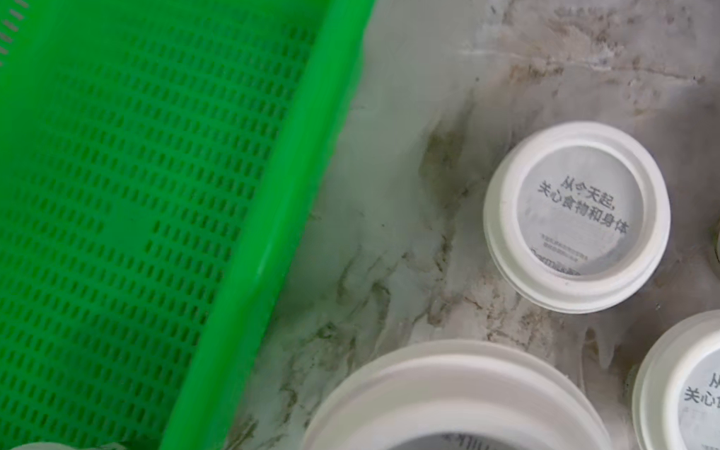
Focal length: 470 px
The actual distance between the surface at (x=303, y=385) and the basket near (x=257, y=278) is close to 10.7 cm.
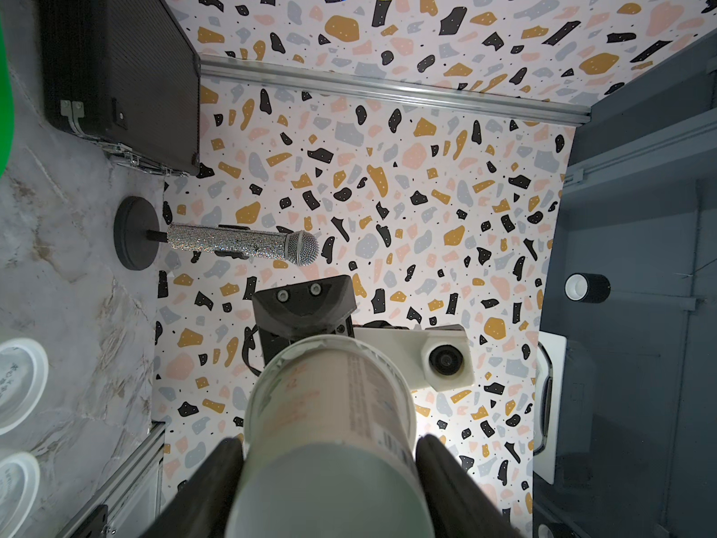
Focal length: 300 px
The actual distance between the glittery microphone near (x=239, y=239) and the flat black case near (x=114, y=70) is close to 22.3 cm.
